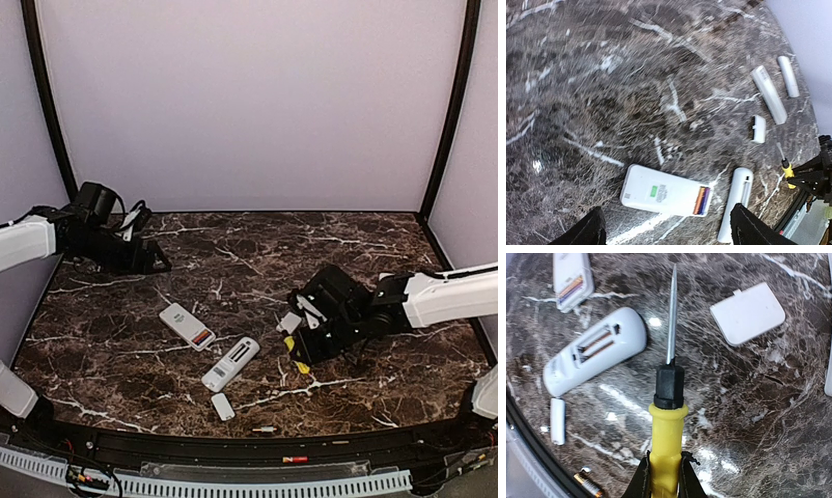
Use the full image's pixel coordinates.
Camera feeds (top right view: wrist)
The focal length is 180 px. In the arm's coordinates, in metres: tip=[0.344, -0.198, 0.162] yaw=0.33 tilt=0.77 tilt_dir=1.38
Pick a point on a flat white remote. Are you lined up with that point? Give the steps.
Flat white remote: at (659, 190)
Spot straight below the gripper: (625, 189)
Gap right in the image: about 0.044 m
Gap up in the image: about -0.004 m
Image right, in the arm's axes = (cos(yaw), sin(yaw)) = (cos(0.33), sin(0.33)) = (0.946, 0.324)
Image up, in the arm's axes = (-sin(yaw), cos(yaw)) = (-0.324, 0.946)
Move = gap right * image right + gap up * image up = 0.044 * (0.946, 0.324) + (-0.004) * (-0.324, 0.946) = (0.043, 0.010) m
Goal = tip + move = (0.344, -0.198) + (0.043, 0.010) = (0.387, -0.188) m
Length of the move = sqrt(0.043^2 + 0.010^2) = 0.044 m
Lined up (within 0.02 m)? 0.044 >= 0.02, so no
